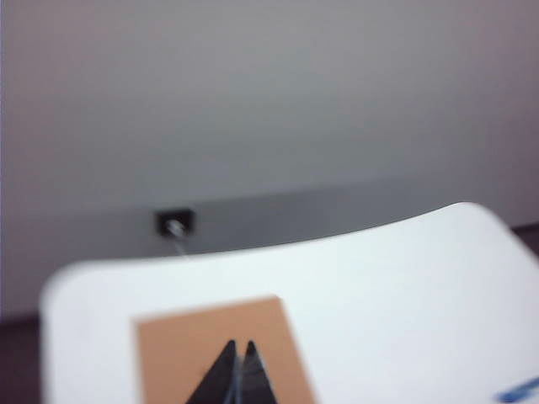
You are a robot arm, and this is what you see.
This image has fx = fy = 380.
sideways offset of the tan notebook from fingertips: left 10 cm
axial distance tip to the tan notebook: 23 cm
